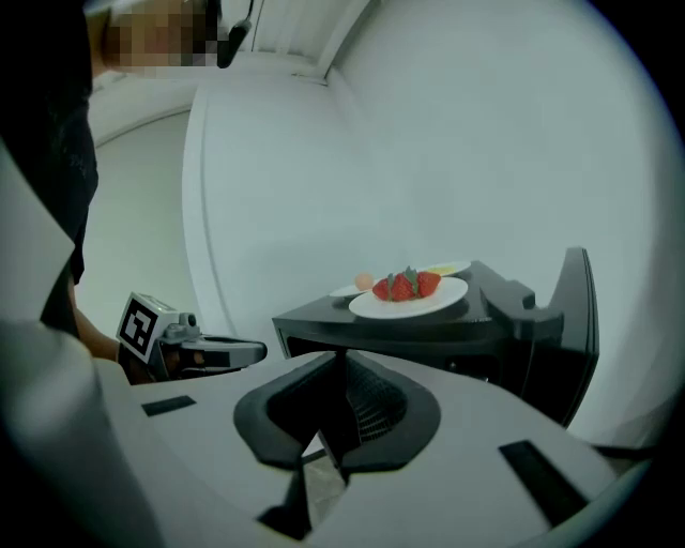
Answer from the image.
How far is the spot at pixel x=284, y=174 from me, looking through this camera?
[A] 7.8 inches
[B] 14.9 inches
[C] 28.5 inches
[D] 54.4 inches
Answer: C
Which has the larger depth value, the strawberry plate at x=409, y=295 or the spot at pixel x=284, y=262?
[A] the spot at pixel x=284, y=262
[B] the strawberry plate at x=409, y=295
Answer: A
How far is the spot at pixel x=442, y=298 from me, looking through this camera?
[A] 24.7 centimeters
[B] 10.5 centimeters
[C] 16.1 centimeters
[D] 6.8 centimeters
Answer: C
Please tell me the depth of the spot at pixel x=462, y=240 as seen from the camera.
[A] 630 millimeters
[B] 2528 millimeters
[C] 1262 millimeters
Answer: A
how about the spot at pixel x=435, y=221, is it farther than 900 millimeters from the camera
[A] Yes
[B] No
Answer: B
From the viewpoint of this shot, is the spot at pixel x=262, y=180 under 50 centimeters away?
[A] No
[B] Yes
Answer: A
